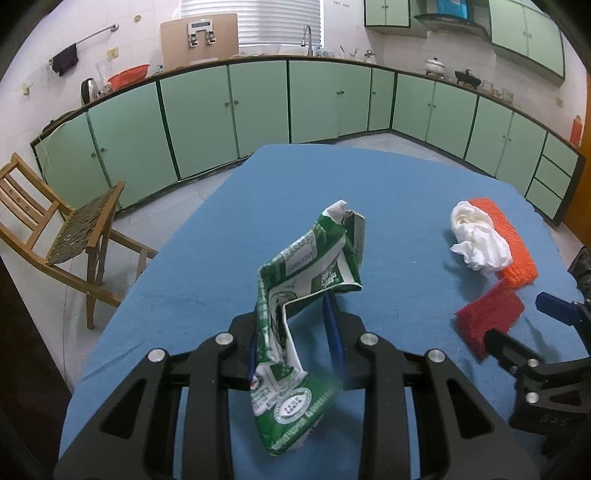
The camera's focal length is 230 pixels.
Estimate the camera's range to the tissue at (476, 239). Use cm. Answer in JSON.

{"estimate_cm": 16.1}

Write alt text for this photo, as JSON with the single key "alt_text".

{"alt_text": "Black robot grippers and a crumpled wrapper over a blue surface, with a curved row of kitchen cabinets behind."}

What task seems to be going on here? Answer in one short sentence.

A robot seems to be picking up or moving a crumpled package at a table.

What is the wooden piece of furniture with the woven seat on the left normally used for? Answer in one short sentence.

It is a chair, normally used for sitting on.

What's the camera depth reading for the blue table at (222, 259) (cm)? Answer in JSON.

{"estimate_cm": 20.4}

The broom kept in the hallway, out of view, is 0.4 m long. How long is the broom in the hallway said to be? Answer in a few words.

0.4 m

